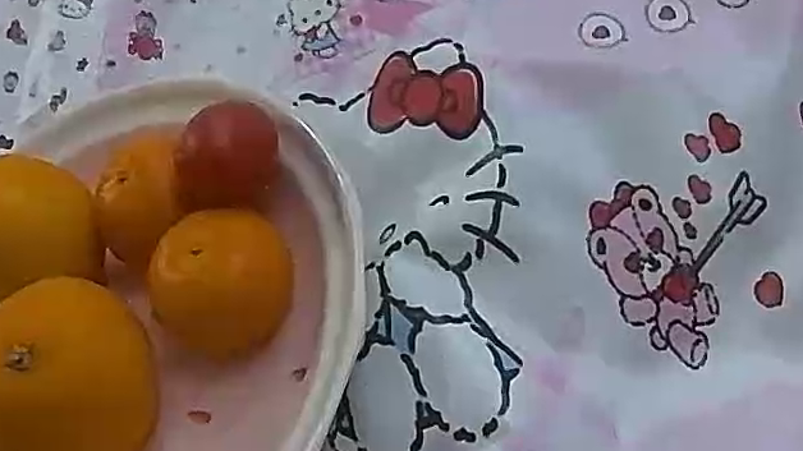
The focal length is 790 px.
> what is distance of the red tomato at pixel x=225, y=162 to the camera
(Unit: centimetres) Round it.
23cm
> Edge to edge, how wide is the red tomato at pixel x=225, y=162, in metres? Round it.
0.03m
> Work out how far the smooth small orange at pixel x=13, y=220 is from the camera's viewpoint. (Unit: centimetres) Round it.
24cm
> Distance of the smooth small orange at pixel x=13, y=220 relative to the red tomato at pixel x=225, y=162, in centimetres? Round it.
7cm
